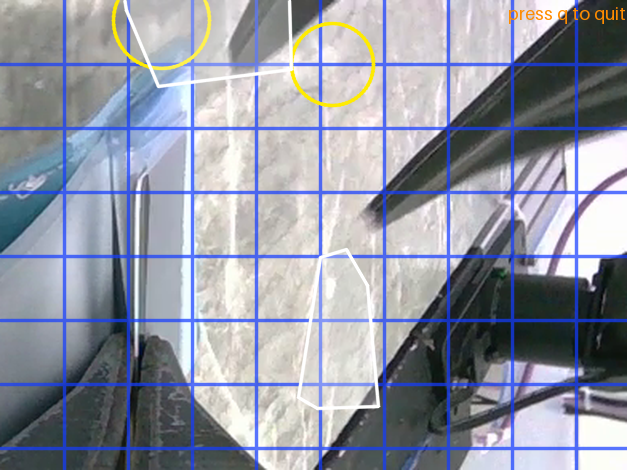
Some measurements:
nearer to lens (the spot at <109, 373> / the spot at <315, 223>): The spot at <109, 373>
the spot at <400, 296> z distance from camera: 16 inches
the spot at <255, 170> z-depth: 11 inches
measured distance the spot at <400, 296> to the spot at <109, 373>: 12 inches
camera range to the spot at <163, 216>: 6 inches
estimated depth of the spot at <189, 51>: 9 inches
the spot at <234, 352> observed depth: 10 inches
